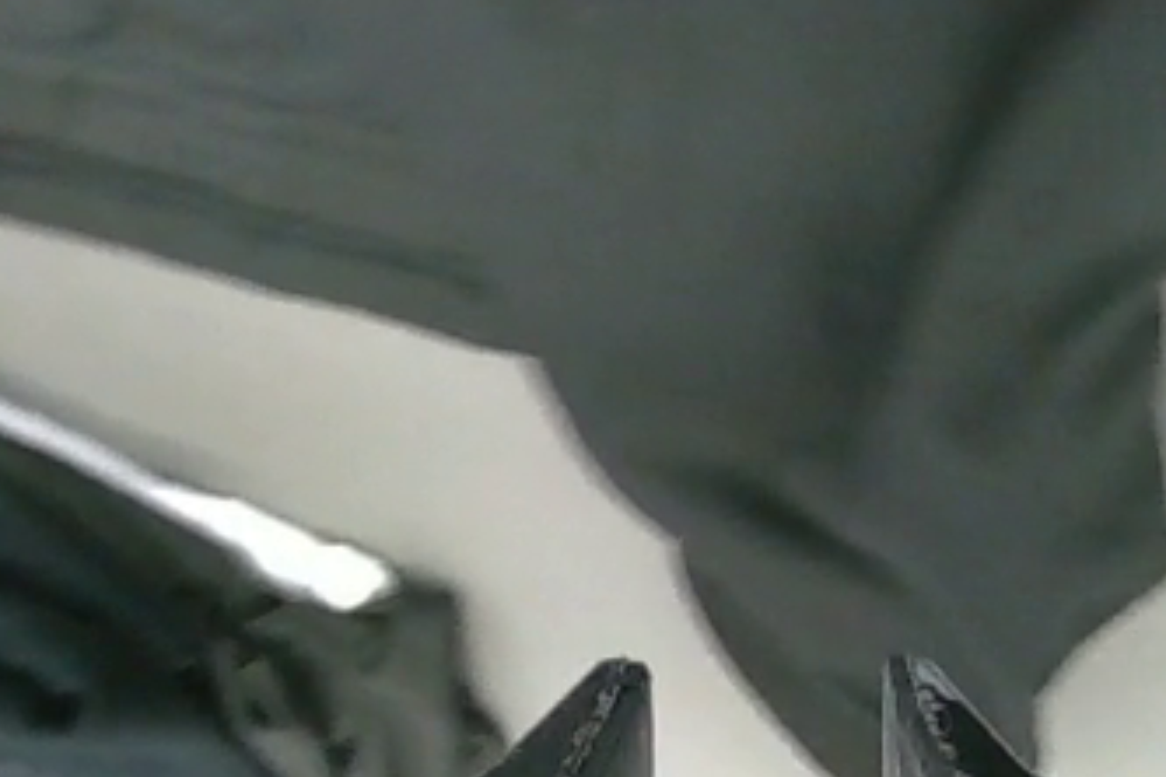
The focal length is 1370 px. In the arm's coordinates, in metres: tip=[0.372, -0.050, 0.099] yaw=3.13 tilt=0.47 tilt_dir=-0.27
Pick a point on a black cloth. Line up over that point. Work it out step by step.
Black cloth: at (162, 743)
Spot straight below the gripper: (940, 418)
Offset right in the image ~ -0.155 m
Offset up in the image ~ -0.118 m
Image right, in the arm's axes = (cos(yaw), sin(yaw)) = (cos(3.13), sin(3.13)) = (-1.000, 0.012)
Image up, in the arm's axes = (-sin(yaw), cos(yaw)) = (-0.012, -1.000)
Move = offset right * image right + offset up * image up = -0.155 * (-1.000, 0.012) + (-0.118) * (-0.012, -1.000) = (0.156, 0.116) m
Goal = tip + move = (0.372, -0.050) + (0.156, 0.116) = (0.528, 0.066) m
Length of the move = sqrt(0.156**2 + 0.116**2) = 0.194 m
Already lined up (within 0.02 m)? 0.194 >= 0.02, so no
